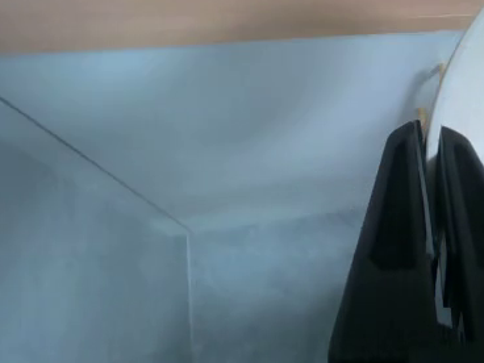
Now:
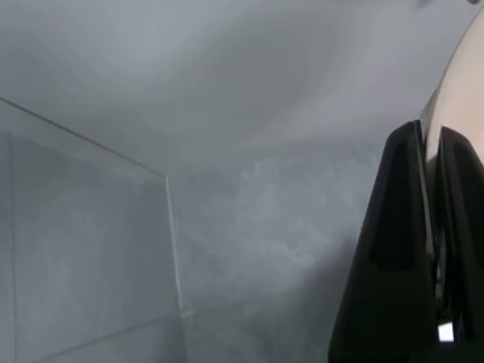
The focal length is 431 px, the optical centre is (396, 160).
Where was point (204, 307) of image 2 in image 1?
[212, 344]
